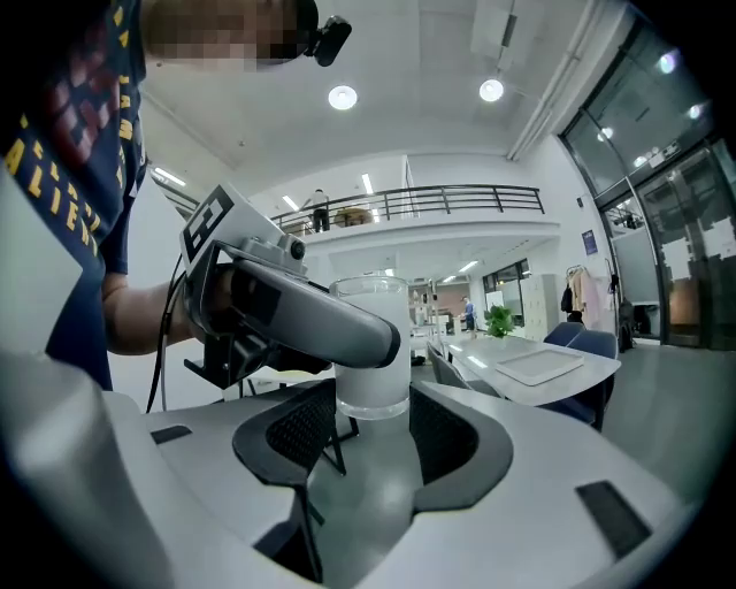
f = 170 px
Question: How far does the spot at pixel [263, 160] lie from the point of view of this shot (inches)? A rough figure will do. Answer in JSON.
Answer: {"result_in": 143}

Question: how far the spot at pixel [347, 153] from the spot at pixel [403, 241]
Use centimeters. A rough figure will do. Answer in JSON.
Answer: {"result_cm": 283}

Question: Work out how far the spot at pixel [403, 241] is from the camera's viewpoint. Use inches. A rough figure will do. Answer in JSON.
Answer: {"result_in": 126}

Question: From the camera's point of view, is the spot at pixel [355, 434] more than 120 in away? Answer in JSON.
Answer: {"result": false}

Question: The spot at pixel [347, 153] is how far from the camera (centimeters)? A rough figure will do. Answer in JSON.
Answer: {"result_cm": 362}

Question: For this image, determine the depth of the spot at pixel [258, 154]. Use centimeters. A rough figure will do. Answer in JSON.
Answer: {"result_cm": 346}

